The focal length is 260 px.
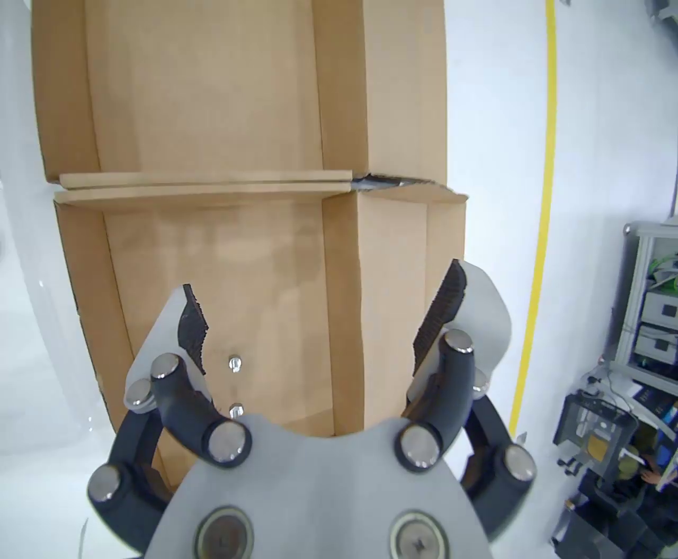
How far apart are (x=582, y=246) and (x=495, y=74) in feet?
4.33

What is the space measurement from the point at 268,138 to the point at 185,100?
7.6 centimetres

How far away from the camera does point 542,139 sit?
4.354 feet

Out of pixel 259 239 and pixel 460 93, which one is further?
pixel 460 93

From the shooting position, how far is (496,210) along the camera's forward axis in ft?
4.28

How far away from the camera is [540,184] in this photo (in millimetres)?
1381

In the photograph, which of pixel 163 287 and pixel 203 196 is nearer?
pixel 203 196

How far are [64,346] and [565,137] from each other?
221.5cm

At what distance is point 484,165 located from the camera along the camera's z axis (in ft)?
4.04

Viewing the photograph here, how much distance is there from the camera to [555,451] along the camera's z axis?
2.10m

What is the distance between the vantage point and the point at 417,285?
36.5 cm

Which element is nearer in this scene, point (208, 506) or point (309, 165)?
point (208, 506)

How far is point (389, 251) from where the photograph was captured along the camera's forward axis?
0.27 meters

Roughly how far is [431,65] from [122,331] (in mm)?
504

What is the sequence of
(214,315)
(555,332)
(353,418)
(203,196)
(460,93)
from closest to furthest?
(203,196), (214,315), (353,418), (460,93), (555,332)

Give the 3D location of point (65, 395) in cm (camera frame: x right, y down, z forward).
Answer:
(-24.1, 11.6, 22.5)

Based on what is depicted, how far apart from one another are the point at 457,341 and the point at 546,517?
14.188 ft

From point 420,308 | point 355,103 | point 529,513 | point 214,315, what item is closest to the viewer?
point 355,103

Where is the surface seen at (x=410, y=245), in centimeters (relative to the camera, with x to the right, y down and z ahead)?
(11.1, -3.2, 33.2)

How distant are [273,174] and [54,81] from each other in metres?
0.15

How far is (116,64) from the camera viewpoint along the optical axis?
198 millimetres

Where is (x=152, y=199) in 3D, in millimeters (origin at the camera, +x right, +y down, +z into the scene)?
(-125, -51, 183)

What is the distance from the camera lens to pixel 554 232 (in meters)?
1.49
